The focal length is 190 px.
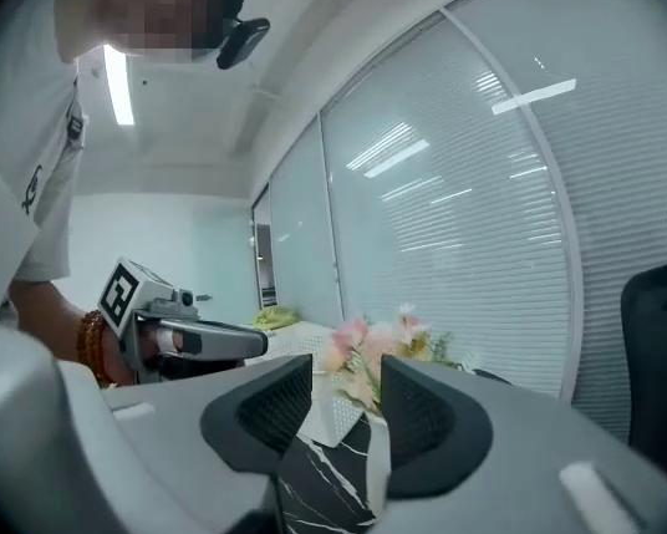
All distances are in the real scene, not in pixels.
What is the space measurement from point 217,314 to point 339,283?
7.031ft

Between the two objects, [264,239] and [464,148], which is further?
[264,239]

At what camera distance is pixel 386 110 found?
2.596 feet

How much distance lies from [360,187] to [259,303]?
2.41 metres

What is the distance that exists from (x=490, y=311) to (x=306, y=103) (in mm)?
2022

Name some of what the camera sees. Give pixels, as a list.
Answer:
- flowers (371, 352)

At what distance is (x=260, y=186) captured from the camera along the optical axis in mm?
2328

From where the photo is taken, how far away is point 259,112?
2.14m

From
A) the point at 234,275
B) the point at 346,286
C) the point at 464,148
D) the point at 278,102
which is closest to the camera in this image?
the point at 464,148

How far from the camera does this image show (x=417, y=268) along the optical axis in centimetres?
74.6

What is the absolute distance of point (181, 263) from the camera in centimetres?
219.9

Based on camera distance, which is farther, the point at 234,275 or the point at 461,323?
the point at 234,275

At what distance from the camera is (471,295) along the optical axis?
0.58m

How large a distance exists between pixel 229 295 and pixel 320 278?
188.0cm

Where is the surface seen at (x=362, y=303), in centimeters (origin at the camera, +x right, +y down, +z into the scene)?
(16.0, 20.0, 101.7)

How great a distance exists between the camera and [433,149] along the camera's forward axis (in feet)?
2.08

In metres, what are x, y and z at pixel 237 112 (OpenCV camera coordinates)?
(-1.312, -2.021, 1.951)

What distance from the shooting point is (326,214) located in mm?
1224
